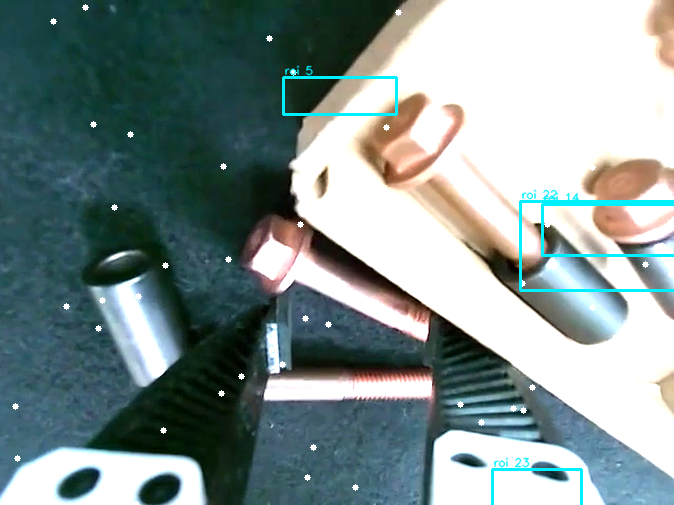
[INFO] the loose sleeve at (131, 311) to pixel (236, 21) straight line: 8 cm.
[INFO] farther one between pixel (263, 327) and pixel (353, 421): Pixel (353, 421).
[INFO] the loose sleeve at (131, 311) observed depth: 13 cm.
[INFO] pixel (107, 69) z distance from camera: 12 cm.
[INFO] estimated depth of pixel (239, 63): 12 cm.
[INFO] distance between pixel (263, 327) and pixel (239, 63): 6 cm.
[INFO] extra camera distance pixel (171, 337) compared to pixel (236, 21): 3 cm.
